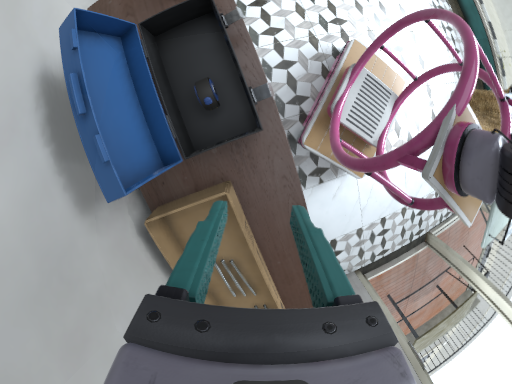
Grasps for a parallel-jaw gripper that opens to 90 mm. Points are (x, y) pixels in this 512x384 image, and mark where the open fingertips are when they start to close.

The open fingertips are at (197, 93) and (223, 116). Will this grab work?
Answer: No

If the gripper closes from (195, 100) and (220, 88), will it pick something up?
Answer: Yes

